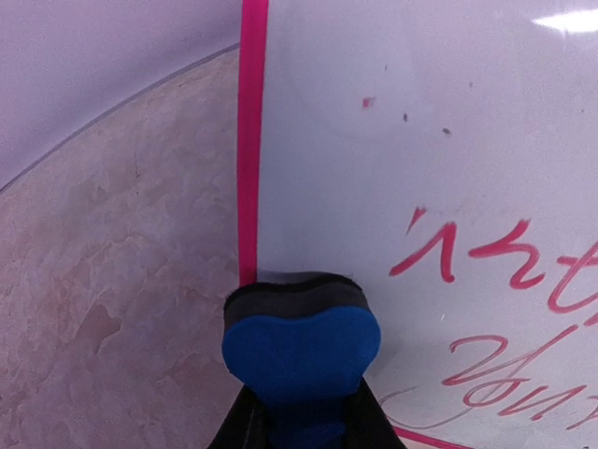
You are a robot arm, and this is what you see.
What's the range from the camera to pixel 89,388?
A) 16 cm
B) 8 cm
A) 16 cm

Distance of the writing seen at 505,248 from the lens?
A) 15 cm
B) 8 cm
B) 8 cm

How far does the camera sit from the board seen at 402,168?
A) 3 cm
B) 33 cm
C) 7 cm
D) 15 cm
C) 7 cm

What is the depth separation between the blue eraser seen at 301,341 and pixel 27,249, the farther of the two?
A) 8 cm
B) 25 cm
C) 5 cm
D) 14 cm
D) 14 cm

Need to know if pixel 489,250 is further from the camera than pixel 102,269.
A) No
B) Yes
A) No

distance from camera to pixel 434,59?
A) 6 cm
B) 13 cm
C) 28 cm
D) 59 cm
A) 6 cm

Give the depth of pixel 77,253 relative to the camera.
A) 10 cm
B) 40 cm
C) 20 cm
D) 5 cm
C) 20 cm

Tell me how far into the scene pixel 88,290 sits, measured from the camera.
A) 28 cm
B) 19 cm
B) 19 cm

